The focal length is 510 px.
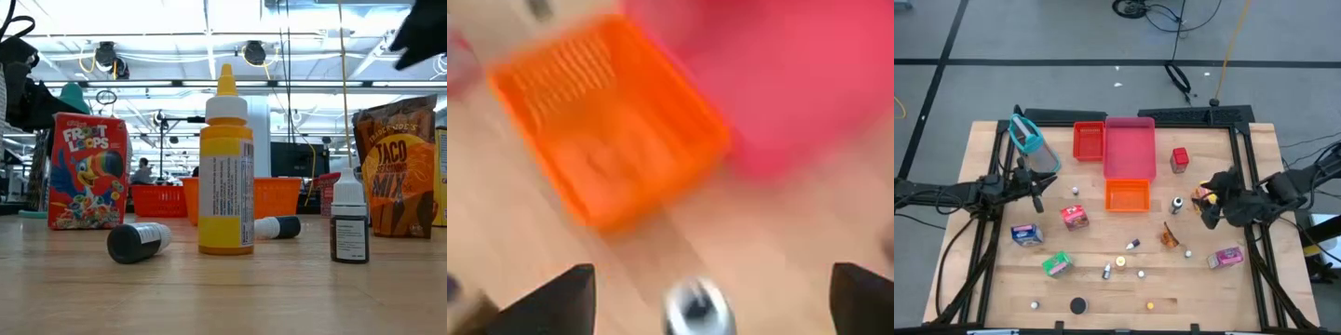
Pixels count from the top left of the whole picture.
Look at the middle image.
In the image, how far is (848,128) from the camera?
387 mm

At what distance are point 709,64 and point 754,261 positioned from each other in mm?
178

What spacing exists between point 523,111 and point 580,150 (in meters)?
0.05

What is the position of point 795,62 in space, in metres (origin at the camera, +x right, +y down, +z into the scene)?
(0.104, -0.086, 0.426)

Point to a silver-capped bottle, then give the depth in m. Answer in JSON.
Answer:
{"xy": [695, 323], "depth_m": 0.230}

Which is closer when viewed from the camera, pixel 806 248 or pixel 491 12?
pixel 806 248

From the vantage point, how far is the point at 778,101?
40.6 cm

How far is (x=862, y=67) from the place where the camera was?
420 mm

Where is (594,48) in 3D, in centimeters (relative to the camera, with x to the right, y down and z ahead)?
(-5.8, -9.0, 39.0)

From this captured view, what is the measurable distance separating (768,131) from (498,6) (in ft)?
0.95

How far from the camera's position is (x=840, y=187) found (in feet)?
1.18

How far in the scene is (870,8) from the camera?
454 millimetres

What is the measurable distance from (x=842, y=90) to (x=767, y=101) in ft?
0.20

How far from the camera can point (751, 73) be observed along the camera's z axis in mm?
423

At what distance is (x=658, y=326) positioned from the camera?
1.033 feet

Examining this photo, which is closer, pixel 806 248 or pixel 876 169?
pixel 806 248

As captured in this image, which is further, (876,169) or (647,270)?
(876,169)

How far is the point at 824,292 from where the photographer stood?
0.32 metres
